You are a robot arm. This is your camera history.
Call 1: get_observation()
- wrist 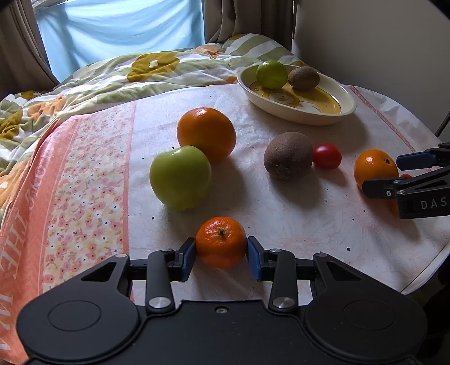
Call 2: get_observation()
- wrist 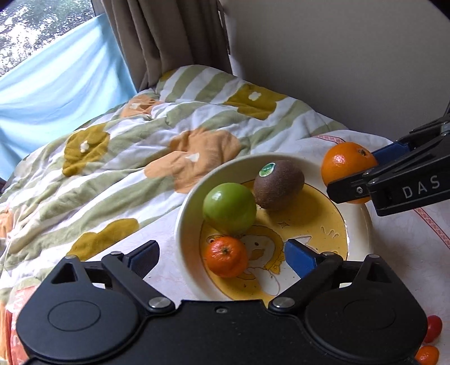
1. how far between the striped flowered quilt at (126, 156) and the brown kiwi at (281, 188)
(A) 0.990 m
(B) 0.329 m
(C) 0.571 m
C
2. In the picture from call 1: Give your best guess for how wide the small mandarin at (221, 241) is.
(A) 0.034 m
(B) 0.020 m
A
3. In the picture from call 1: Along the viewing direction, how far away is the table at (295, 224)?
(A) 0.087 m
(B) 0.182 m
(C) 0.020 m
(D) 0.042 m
B
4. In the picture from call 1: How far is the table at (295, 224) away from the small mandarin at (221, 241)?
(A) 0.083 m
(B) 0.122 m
A
